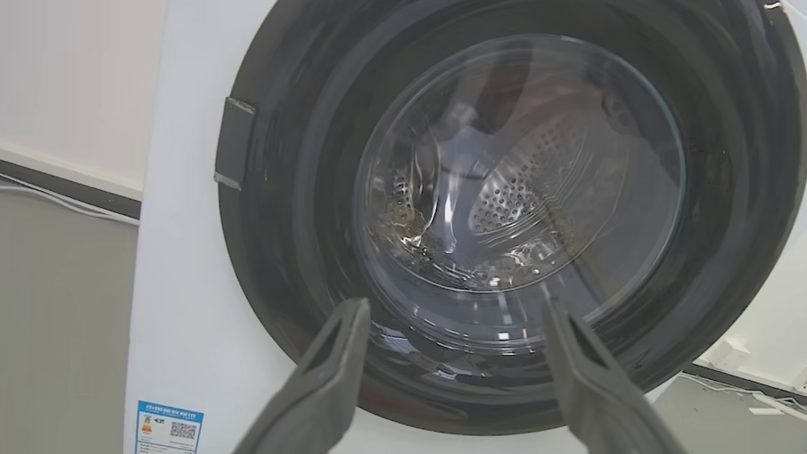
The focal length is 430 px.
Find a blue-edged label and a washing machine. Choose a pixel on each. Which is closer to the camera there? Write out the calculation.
Blue-edged label: pixel (167, 439), depth ≈ 46.9 cm
Washing machine: pixel (484, 127), depth ≈ 36.4 cm
Comparison: 36.4 < 46.9
Closer: washing machine
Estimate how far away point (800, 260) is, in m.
0.993
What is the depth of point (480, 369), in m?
0.436
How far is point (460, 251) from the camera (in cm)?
43.3
